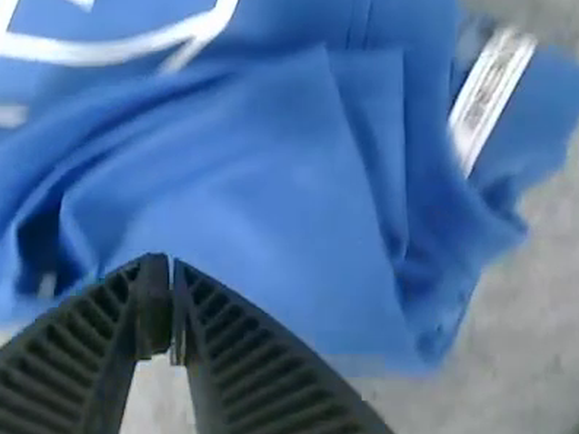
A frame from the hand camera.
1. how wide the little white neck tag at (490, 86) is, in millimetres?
About 13mm.
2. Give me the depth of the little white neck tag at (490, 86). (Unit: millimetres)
Roughly 173mm.
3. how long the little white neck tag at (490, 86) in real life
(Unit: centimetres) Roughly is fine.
3cm, roughly.
